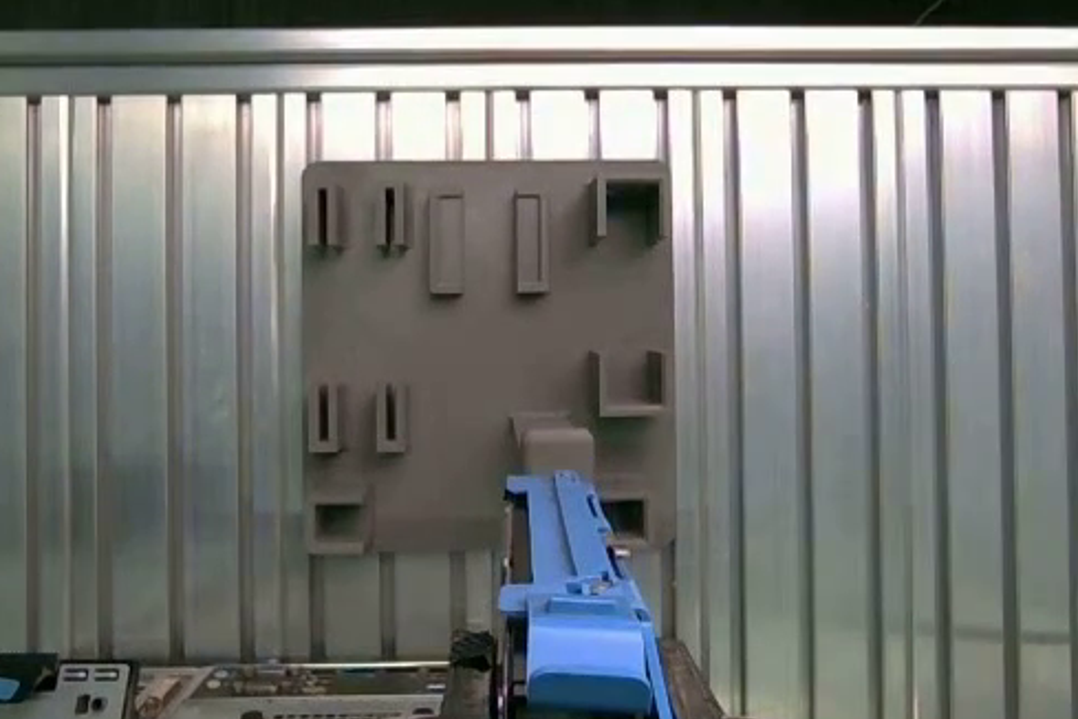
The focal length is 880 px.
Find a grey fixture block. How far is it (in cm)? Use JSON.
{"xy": [490, 320], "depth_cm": 48.3}
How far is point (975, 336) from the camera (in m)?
0.506
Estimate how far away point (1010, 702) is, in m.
0.504
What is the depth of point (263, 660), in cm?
48.5
